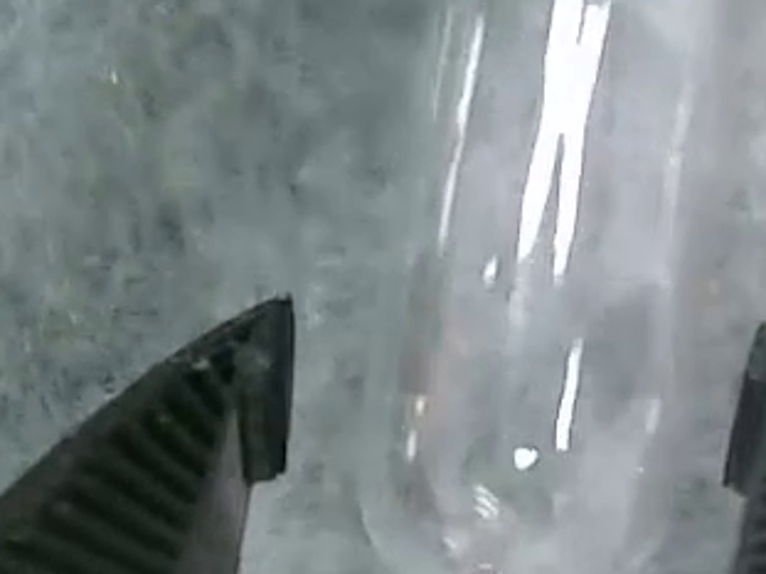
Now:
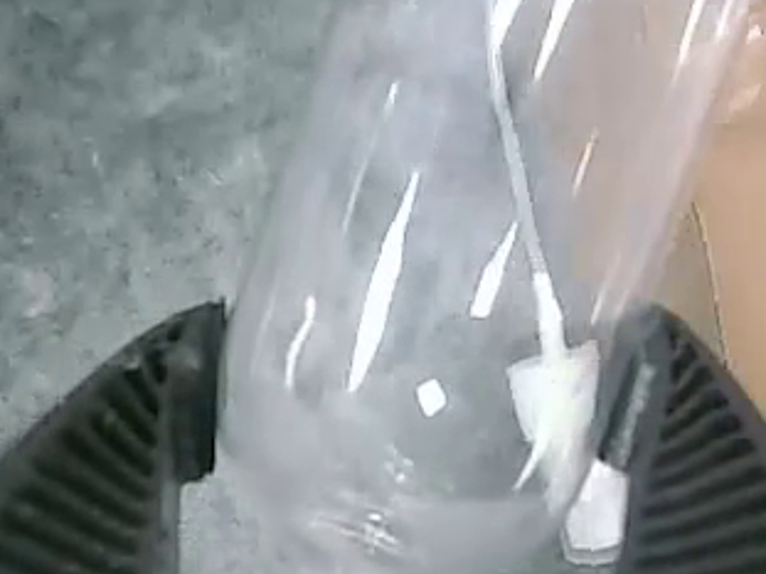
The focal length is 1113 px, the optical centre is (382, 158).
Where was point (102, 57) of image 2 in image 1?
[330, 154]
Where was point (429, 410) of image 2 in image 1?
moved
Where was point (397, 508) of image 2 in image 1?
moved
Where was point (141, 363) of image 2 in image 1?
on the gripper
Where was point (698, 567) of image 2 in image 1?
on the gripper
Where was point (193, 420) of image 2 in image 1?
on the gripper
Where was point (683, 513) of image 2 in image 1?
on the gripper
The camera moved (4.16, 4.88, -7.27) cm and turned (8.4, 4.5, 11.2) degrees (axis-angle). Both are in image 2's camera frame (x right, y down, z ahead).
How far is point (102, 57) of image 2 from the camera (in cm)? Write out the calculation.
In image 1: (330, 154)
Lens distortion: small
With the camera's turn undone = (330, 154) rotated by (-8.4, -4.5, -11.2) degrees = (258, 337)
Disparity in y = 337 − 57 = 280 px
Pixels from centre = 337 − 158 = 179 px
Depth = (focal length × move down − pixels from centre × move ahead) / disparity = (1113 × 4.88 − 179 × (-7.27)) / 280 = (5431.44 − (-1301.33)) / 280 = 6732.77 / 280 = 24.0 cm
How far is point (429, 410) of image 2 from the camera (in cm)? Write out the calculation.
In image 1: it moved, so can't triangulate
Estimated depth ≈ 12.3 cm
